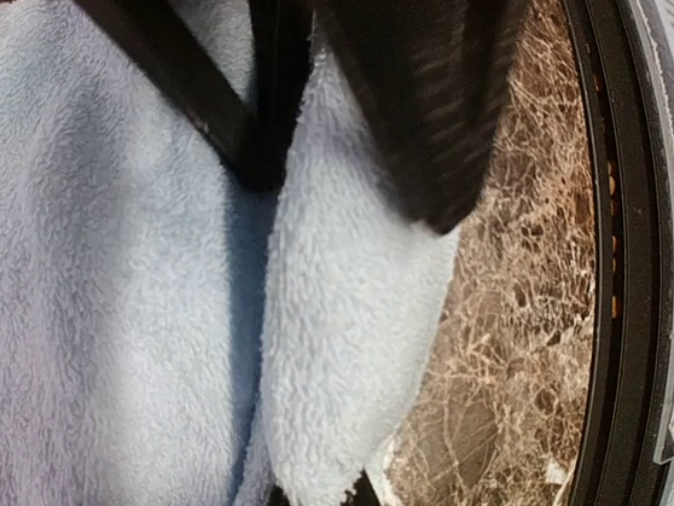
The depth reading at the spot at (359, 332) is 7 cm.
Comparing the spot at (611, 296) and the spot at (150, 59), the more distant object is the spot at (611, 296).
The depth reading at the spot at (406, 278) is 7 cm.
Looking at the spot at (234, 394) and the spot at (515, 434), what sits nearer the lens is the spot at (234, 394).
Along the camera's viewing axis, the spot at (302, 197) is 7 cm out.
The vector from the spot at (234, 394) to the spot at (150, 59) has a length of 7 cm.
